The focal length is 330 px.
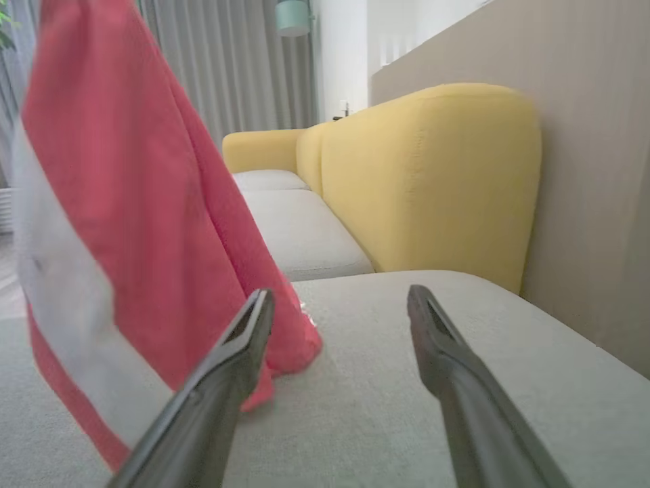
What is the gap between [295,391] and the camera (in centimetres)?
27.9

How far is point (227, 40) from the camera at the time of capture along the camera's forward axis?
3.395m

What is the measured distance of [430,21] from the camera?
1609 millimetres

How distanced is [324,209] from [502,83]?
634mm

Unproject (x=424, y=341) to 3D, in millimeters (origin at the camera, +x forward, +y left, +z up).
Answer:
(85, -26, -26)

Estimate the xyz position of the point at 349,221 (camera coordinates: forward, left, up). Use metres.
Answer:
(1.121, -0.083, 0.072)

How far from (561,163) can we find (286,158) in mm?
2435

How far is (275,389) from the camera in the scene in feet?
0.911

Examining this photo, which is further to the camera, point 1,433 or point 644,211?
point 644,211

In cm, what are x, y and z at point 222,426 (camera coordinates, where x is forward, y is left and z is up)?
(6.9, 2.2, -3.9)

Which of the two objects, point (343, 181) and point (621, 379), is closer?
point (621, 379)

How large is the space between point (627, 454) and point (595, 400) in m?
0.054

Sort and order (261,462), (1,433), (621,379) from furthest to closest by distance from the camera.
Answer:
(621,379) → (1,433) → (261,462)

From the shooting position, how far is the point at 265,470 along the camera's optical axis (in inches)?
8.41

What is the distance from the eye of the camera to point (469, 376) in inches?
2.80

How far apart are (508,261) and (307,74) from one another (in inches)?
135.36

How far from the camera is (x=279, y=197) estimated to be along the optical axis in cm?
141.8

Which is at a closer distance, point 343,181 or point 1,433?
point 1,433

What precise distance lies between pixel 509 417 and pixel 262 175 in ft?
8.013

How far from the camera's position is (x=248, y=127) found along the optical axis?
3.629 metres

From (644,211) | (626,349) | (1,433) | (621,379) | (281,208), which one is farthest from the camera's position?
(281,208)

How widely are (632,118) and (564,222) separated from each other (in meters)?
0.214

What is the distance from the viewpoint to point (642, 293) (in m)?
0.579
